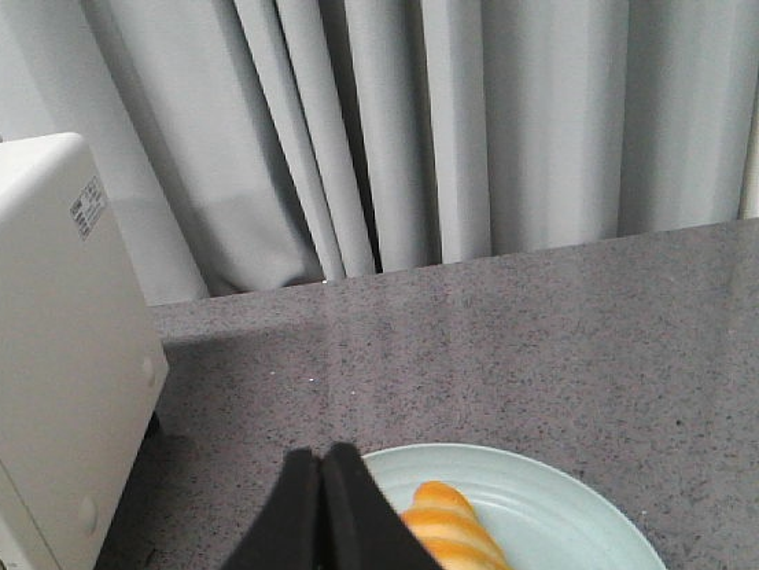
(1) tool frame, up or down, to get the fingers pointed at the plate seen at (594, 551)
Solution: down
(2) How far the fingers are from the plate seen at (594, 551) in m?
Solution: about 0.262 m
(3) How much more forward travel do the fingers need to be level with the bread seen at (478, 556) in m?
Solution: about 0.142 m
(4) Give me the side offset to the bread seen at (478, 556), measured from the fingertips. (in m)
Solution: 0.069 m to the right
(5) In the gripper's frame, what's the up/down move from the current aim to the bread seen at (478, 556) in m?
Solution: 0.133 m down
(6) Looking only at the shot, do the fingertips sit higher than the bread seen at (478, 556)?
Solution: yes
